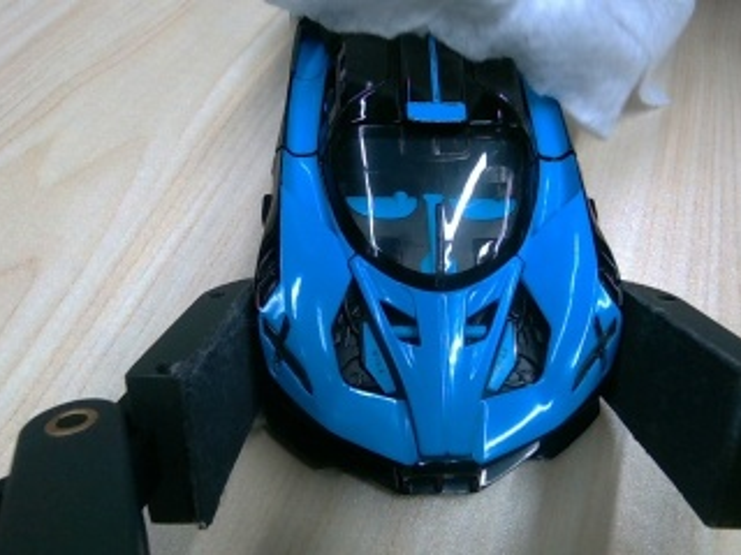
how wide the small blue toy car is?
6 centimeters.

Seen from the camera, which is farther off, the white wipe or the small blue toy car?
The white wipe.

